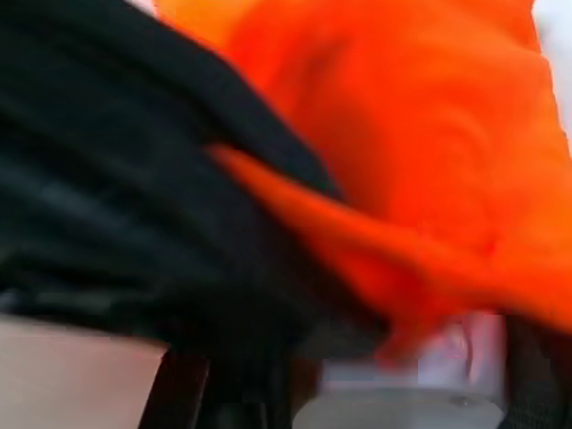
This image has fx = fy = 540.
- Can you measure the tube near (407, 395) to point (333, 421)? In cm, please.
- 1.2cm
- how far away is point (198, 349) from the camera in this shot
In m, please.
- 0.062m
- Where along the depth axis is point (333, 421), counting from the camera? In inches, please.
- 2.9in
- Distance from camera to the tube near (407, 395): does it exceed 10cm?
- no
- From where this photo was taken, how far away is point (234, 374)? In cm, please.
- 6.4cm
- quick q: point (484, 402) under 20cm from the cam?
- yes
